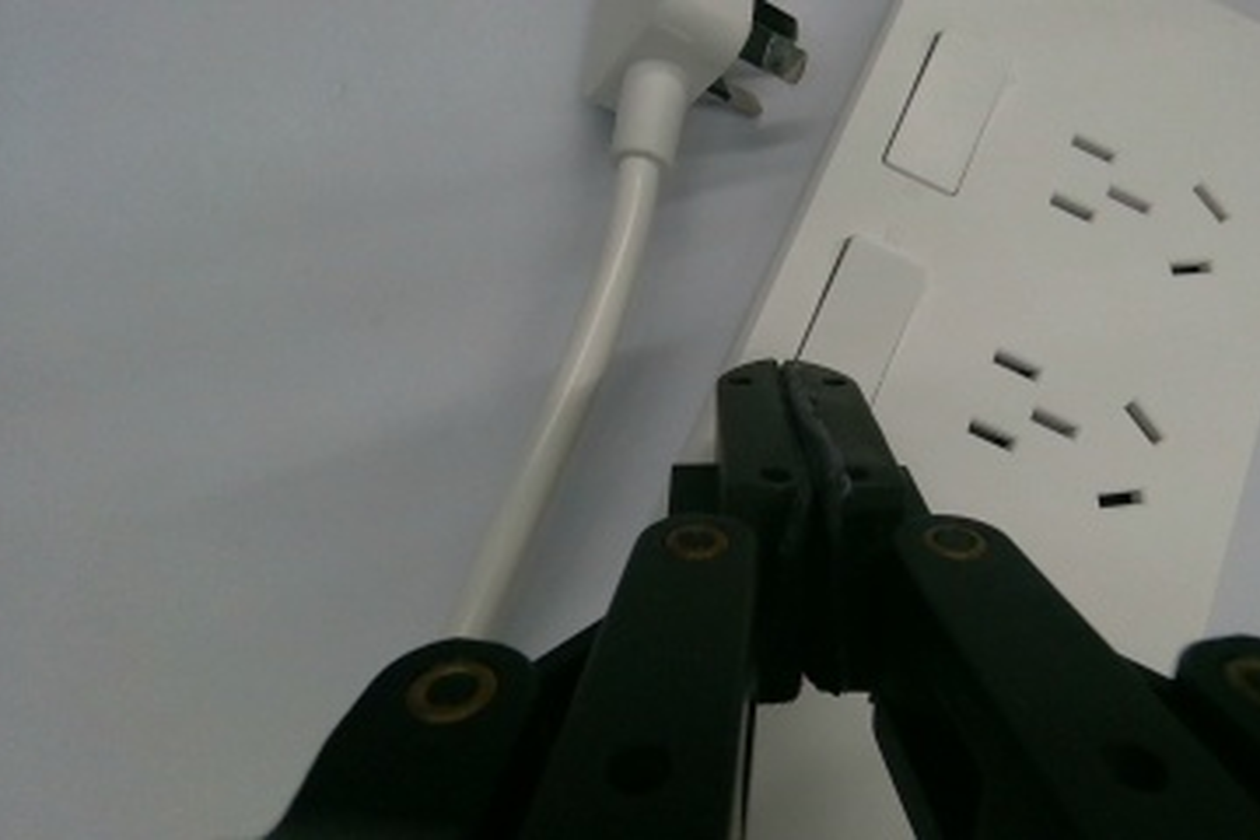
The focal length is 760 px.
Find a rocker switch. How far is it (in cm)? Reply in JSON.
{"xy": [869, 313], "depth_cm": 12.0}
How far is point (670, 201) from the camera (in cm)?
14.7
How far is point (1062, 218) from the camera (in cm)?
12.9
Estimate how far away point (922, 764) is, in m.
0.070
